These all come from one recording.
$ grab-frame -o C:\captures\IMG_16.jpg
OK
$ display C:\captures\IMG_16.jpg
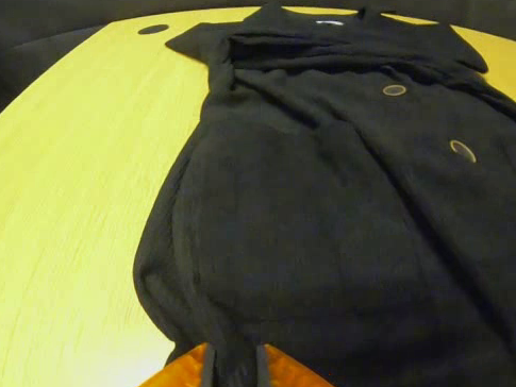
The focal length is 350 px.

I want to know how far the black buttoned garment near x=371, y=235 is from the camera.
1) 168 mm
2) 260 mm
1
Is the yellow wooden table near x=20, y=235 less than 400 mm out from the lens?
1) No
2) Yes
2
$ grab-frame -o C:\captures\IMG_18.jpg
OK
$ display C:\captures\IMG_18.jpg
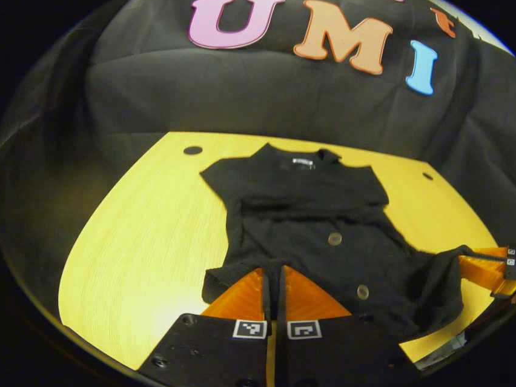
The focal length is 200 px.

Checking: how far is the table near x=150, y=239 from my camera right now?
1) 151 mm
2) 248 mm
2
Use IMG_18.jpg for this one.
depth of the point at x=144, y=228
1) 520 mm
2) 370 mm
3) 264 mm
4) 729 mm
3
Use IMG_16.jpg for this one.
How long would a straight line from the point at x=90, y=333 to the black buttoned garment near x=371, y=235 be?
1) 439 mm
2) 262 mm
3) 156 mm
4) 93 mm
3
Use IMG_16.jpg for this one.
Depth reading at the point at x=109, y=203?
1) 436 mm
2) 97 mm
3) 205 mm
3
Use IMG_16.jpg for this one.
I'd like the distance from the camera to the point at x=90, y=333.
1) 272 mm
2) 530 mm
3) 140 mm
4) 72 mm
3
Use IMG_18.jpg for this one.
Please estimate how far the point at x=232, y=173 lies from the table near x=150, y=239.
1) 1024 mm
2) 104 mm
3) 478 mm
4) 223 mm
4
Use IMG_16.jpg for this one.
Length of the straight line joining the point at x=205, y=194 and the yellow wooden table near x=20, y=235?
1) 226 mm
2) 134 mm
2
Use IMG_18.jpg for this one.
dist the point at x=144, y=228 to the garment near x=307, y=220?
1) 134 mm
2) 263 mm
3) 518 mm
2
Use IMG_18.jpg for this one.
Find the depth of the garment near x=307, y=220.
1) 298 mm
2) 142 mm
1
